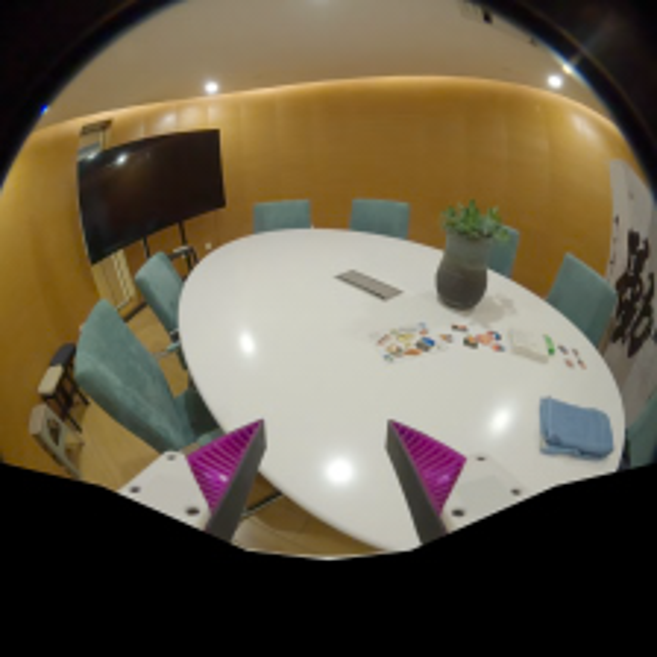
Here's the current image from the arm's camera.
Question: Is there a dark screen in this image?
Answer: yes

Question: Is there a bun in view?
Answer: no

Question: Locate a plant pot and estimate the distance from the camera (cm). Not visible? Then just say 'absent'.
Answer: (464, 271), 77.8 cm

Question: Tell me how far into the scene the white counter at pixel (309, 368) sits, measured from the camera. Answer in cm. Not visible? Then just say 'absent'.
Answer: 67.3

